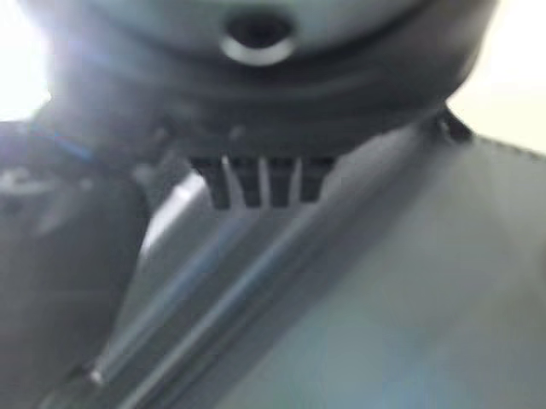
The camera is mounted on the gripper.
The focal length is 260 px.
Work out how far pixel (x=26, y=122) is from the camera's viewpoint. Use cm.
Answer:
6.3
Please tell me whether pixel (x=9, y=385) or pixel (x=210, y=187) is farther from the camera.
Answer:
pixel (x=210, y=187)
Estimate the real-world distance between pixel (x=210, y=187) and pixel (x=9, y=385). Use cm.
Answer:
8.3
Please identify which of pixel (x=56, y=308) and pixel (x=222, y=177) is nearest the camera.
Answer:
pixel (x=56, y=308)
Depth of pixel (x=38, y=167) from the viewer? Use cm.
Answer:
6.2
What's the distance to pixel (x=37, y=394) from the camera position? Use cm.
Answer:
7.1
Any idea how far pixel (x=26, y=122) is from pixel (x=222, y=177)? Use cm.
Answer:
5.8
